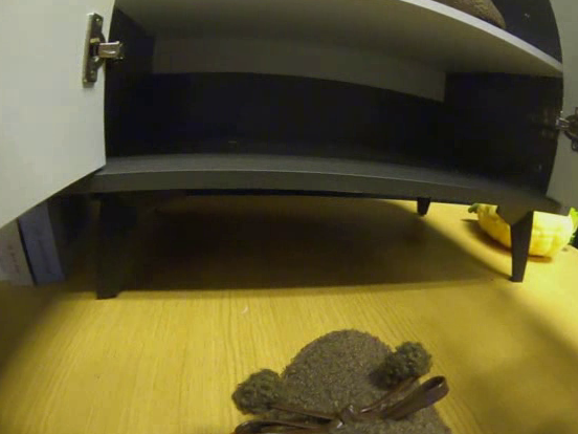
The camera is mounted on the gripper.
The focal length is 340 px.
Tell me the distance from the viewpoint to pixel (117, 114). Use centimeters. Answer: I'd estimate 28.9 centimeters.
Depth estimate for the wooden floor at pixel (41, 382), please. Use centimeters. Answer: 15.3 centimeters or so.
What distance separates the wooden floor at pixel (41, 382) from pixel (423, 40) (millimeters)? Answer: Close to 549 millimeters.
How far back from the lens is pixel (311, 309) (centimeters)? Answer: 27.7 centimeters or so.
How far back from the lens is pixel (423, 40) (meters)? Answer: Somewhere near 0.350 meters.
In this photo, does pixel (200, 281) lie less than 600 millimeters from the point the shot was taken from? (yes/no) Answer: yes
